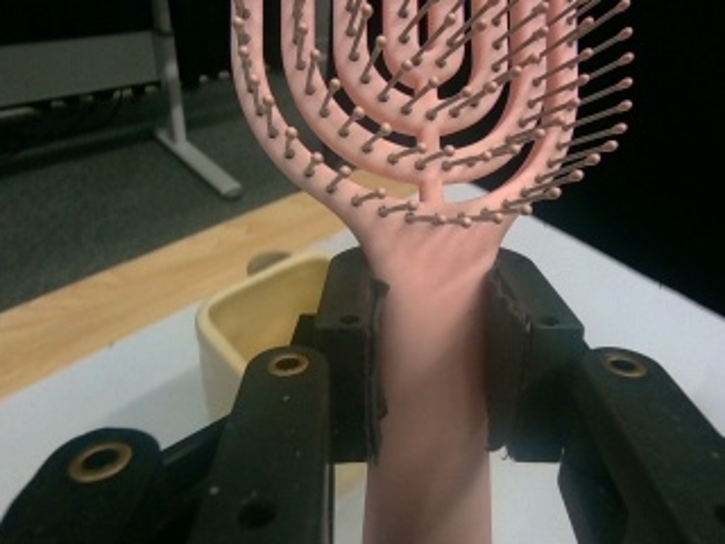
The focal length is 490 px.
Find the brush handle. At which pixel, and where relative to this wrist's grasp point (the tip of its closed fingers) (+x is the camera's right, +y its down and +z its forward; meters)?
[431,386], offset (-0.001, 0.014, -0.023)

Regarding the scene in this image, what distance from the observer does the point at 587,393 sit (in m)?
0.07

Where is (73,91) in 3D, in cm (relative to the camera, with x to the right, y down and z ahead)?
(-84.8, -53.0, 146.9)

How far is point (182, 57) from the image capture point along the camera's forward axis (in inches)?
80.72

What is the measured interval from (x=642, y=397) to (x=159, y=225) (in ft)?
5.11

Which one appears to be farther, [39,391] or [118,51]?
[118,51]

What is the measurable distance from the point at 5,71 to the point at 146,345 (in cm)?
138.6

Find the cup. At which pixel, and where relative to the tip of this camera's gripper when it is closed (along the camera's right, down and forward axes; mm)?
(252, 323), offset (-71, 19, 145)

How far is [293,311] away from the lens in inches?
10.92

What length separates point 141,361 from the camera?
0.33m

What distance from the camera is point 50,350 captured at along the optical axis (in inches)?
14.11

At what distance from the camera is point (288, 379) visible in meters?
0.07

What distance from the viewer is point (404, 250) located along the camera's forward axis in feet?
0.29

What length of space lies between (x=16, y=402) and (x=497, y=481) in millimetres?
295

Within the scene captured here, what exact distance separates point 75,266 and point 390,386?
4.724ft

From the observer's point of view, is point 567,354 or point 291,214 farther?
point 291,214

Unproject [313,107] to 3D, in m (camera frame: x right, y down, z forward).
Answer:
(-0.008, -0.028, 0.084)

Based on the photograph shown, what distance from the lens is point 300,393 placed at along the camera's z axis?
6.6 cm

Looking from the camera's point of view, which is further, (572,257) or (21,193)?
(21,193)
